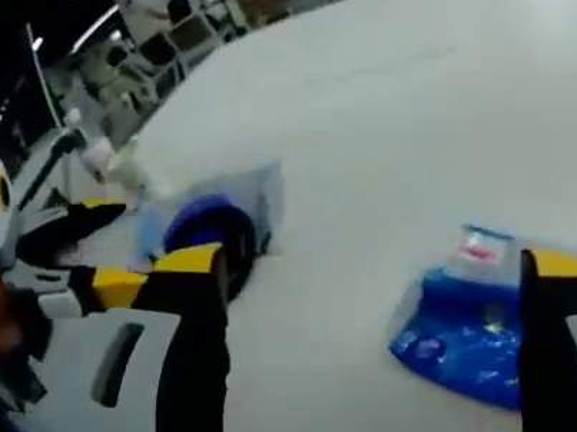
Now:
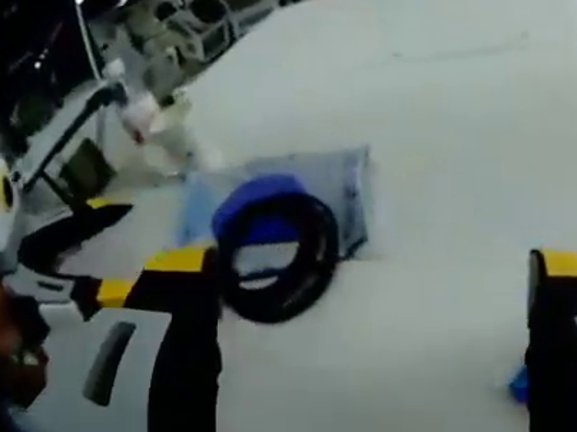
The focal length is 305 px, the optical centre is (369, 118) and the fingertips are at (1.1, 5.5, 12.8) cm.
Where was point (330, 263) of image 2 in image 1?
[249, 262]
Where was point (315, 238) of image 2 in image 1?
[237, 243]
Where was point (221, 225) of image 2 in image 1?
[167, 242]
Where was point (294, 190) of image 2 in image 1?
[222, 206]
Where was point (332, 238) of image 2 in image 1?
[251, 241]
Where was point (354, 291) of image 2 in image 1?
[268, 284]
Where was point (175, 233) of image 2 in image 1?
[134, 255]
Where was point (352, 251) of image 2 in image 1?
[263, 249]
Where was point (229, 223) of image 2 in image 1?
[171, 240]
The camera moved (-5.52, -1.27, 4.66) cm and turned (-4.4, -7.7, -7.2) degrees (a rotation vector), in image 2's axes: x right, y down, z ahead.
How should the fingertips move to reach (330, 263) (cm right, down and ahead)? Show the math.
Same point in image 1: (249, 262)
Lens distortion: too large to triangulate
Depth ≈ 19.5 cm
Right of the camera ≈ -2.7 cm
Down from the camera ≈ 10.1 cm
From the fingertips = (right, down, depth) - fingertips = (-2.7, 10.1, 19.5) - (1.1, 5.5, 12.8) = (-3.8, 4.6, 6.7) cm
Between the fingers? no
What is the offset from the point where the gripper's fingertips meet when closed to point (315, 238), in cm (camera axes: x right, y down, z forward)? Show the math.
Same point in image 1: (237, 243)
Lens distortion: too large to triangulate
Depth ≈ 20.8 cm
Right of the camera ≈ -3.9 cm
Down from the camera ≈ 8.7 cm
From the fingertips = (right, down, depth) - fingertips = (-3.9, 8.7, 20.8) - (1.1, 5.5, 12.8) = (-5.0, 3.2, 8.0) cm
Between the fingers? no
